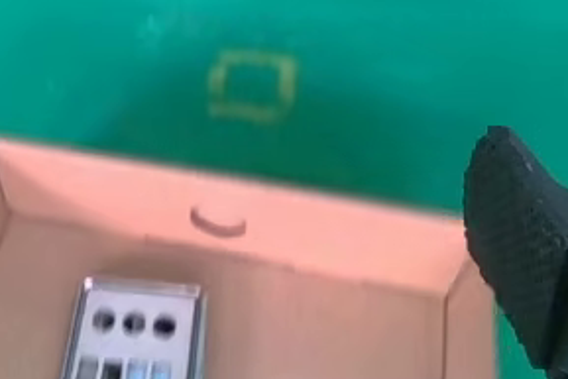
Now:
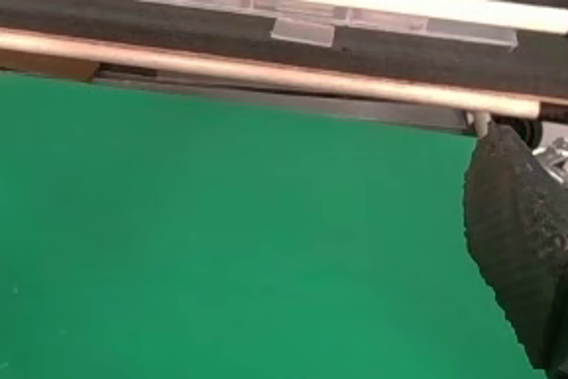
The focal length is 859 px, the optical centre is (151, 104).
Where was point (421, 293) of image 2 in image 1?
out of view
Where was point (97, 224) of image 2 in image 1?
out of view
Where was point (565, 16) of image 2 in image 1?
out of view
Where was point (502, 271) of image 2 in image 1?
on the gripper
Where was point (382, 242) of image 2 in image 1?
out of view
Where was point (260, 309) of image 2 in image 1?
out of view
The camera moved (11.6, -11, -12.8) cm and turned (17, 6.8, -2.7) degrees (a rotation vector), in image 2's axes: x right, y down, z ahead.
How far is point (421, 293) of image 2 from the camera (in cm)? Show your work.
In image 1: out of view, so can't triangulate
Depth ≈ 65.9 cm
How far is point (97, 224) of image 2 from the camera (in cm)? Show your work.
In image 1: out of view, so can't triangulate
Depth ≈ 70.4 cm
